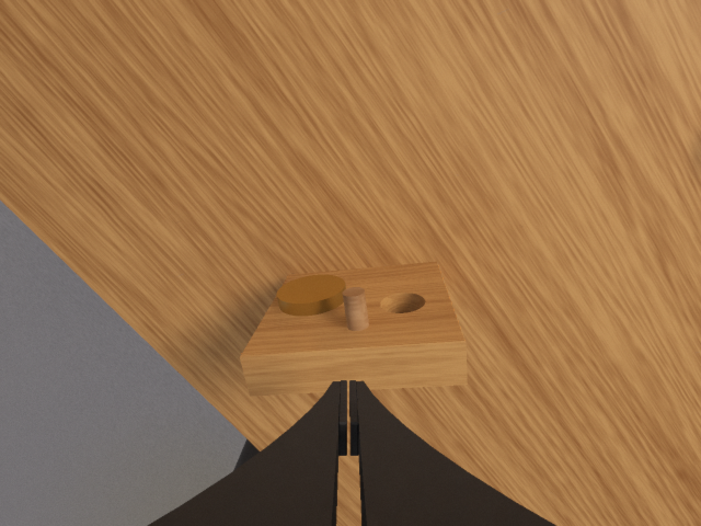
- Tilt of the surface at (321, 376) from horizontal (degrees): 0
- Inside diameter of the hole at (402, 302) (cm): 2.4
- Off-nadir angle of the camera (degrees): 21
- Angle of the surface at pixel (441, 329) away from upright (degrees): 0
